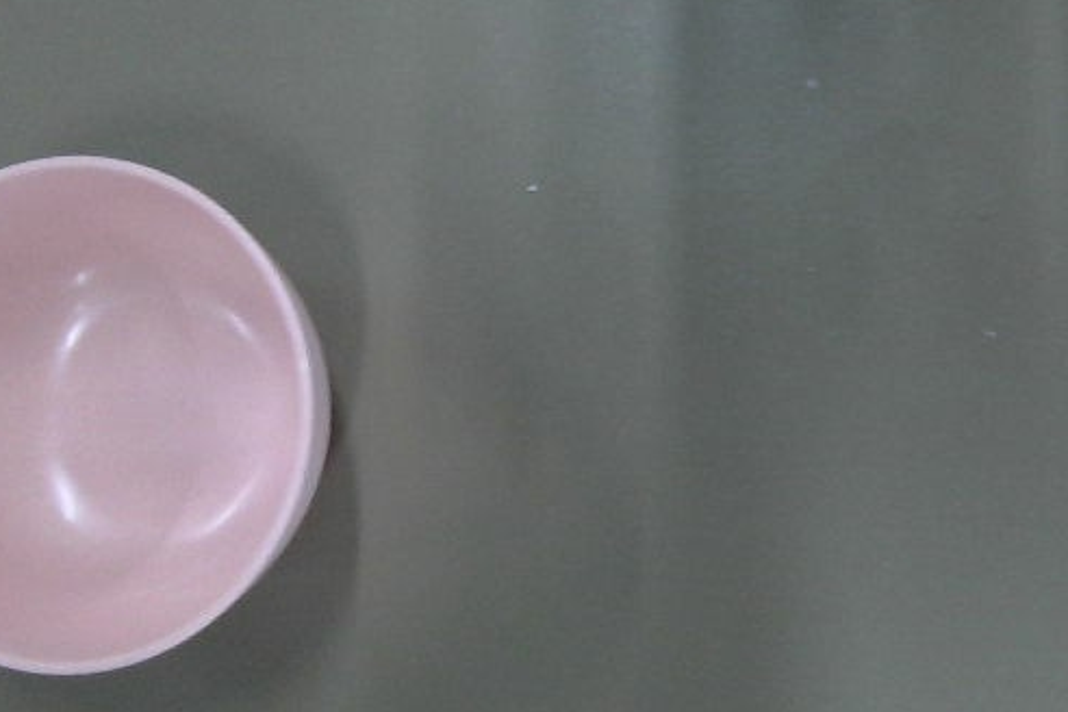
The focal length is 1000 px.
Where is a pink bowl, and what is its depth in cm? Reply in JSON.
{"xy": [135, 398], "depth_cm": 31.3}
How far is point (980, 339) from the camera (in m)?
0.293
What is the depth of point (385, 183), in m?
0.314
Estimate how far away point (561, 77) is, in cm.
31.1
